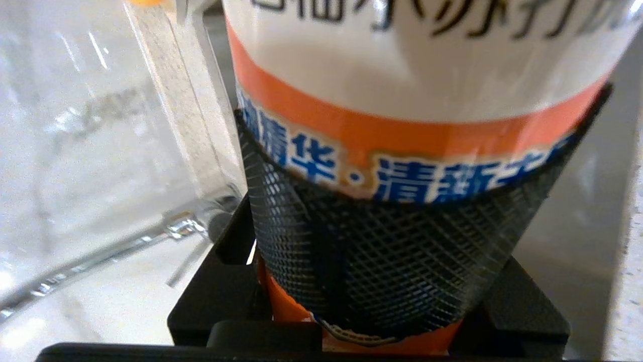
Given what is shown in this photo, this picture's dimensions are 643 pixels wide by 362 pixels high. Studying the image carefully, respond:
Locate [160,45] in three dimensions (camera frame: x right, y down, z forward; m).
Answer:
(-0.225, -0.195, 0.449)

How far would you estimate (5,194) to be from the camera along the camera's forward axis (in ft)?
1.302

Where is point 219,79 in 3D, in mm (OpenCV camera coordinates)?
(-129, -133, 406)

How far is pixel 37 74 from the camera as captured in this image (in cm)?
38.7

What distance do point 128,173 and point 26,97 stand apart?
0.139m

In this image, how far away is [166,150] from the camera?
1.601 feet

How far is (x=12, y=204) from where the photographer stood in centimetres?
40.2

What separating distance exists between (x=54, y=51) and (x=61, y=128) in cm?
9.3

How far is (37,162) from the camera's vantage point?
1.326 ft

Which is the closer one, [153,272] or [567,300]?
[567,300]

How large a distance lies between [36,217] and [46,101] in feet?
0.491

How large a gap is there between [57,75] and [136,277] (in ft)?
0.968

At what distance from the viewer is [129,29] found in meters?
0.432

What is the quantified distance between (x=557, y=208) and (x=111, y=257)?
0.516 metres

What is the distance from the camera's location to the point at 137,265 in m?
0.491

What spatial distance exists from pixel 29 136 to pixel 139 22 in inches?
7.80

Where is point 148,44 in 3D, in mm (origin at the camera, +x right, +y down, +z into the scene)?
(-239, -194, 444)

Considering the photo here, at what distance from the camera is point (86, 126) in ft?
1.394

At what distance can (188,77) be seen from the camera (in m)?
0.474

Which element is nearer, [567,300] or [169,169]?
[567,300]
